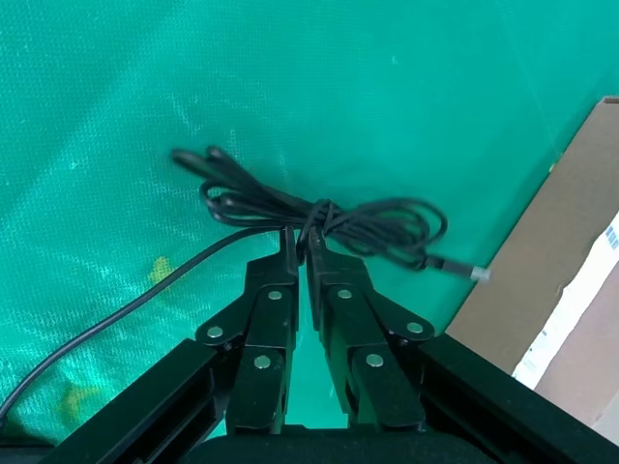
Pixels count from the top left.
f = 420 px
[request] Work out how far the point at 199,117 is from the camera's viewpoint.
[reply] 5.9 inches.
[request] The point at 380,53 is how far from the camera?
[reply] 7.4 inches.
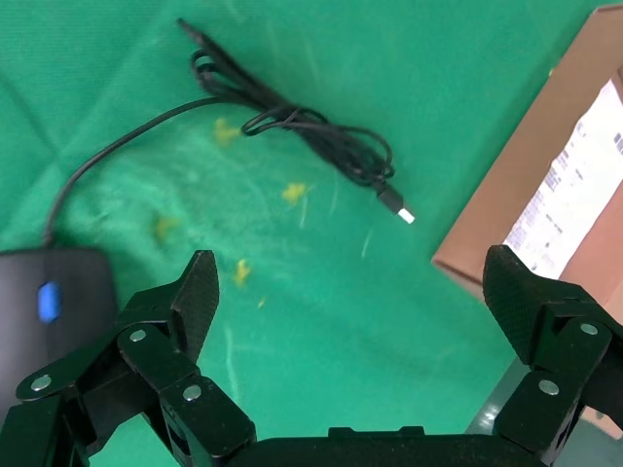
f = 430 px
[request] Work out how far the black mouse at 33,326 is from the camera's viewpoint.
[reply] 8.0 inches.
[request] The point at 284,103 is how far from the camera?
[reply] 9.2 inches.
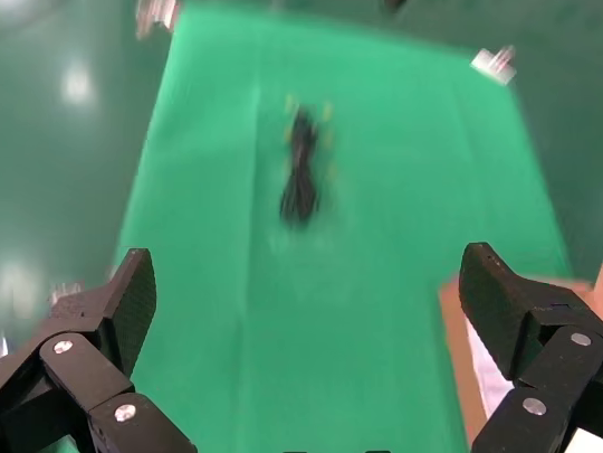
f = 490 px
[request] Work out how far the point at 488,311 is from the camera's viewpoint.
[reply] 5.3 inches.
[request] The point at 257,294 is how far from the camera?
[reply] 20.8 inches.
